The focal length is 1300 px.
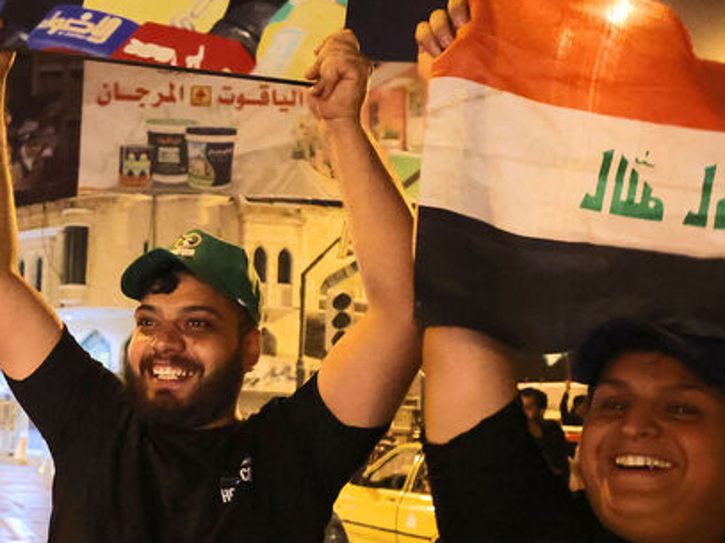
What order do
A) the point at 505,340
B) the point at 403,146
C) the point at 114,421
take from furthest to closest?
the point at 403,146 > the point at 114,421 > the point at 505,340

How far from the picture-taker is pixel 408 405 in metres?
39.4

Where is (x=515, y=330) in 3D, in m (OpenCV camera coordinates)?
(0.23, 0.09, 2.06)

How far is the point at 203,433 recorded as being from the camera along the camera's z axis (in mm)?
2522

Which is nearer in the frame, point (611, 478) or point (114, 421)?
point (611, 478)

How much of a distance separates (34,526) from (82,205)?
33.6 m

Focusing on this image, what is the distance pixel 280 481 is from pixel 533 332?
0.63 m

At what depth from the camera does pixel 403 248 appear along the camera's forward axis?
97.3 inches

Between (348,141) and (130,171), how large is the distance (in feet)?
158

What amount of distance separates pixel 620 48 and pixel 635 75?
0.06 metres

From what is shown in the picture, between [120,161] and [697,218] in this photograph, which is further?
[120,161]

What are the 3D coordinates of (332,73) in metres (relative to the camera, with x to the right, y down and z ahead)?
(-0.06, -0.39, 2.56)

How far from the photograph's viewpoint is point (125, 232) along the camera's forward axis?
49754mm

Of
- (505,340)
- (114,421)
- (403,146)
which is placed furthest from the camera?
(403,146)

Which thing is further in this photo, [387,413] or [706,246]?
[387,413]

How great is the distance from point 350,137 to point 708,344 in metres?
0.78

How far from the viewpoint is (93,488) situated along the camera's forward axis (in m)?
2.39

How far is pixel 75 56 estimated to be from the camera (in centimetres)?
260

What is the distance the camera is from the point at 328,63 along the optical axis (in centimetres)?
258

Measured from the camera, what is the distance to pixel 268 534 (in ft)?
7.81

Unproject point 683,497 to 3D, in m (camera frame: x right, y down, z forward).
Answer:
(0.49, 0.35, 2.08)

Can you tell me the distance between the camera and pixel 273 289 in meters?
47.8

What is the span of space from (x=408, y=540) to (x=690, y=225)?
1171 centimetres
